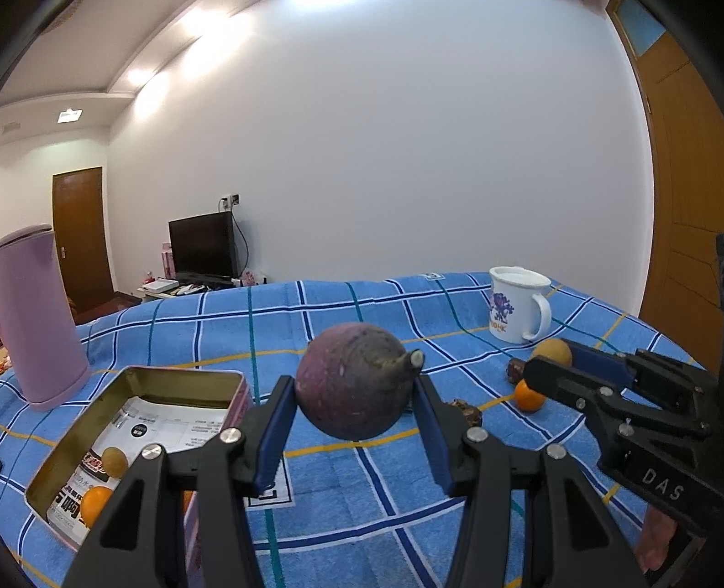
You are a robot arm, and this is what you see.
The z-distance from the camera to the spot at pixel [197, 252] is 1.7 meters.
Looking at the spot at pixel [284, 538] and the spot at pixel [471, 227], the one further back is the spot at pixel [471, 227].
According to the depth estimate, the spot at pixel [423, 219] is 1.3 meters from the camera.
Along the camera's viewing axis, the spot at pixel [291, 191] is 1.5 meters out.
